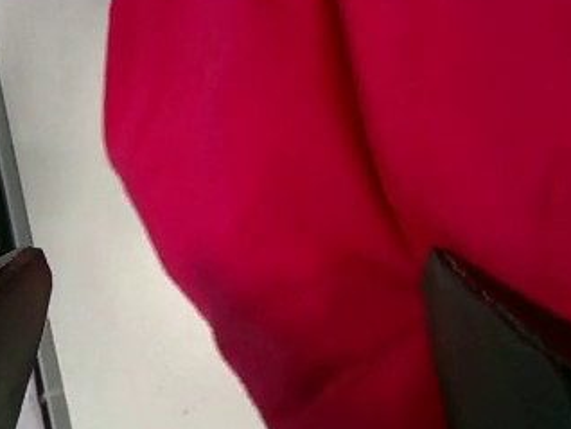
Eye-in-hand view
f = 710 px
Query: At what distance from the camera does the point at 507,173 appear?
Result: Roughly 12.2 cm.
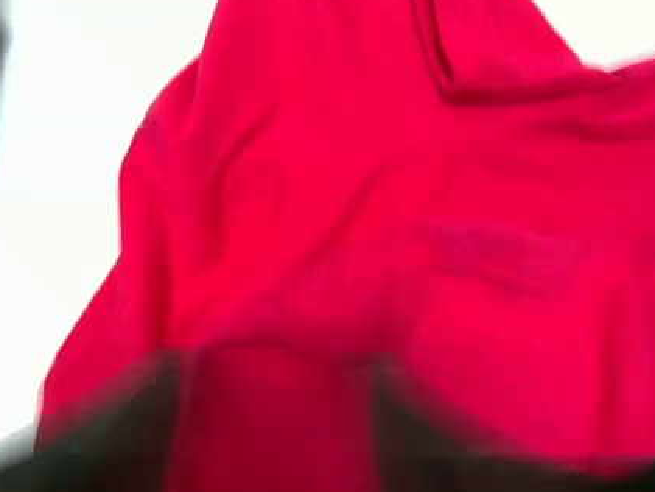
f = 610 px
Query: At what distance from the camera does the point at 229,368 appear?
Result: Roughly 23.4 cm.
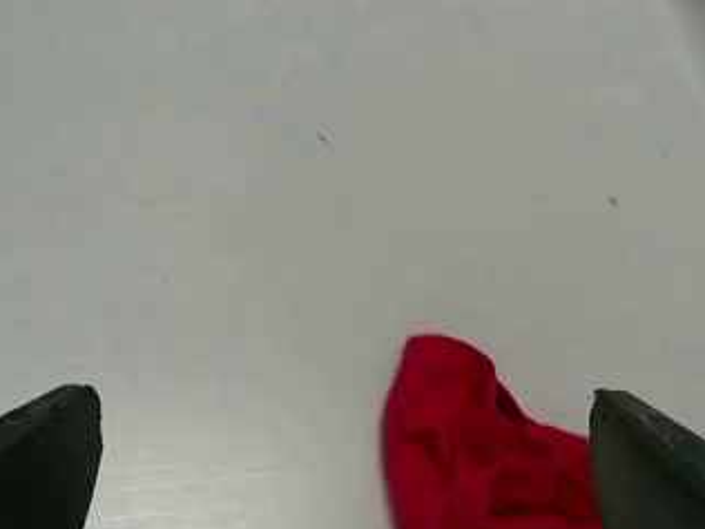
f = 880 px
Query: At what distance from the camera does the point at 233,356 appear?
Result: Roughly 44.6 cm.
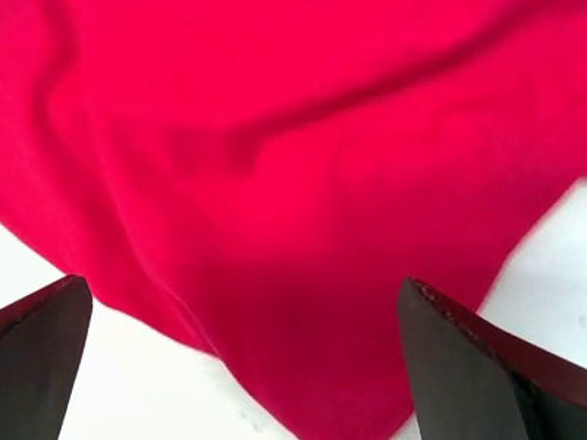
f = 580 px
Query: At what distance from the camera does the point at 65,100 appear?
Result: Roughly 23.1 cm.
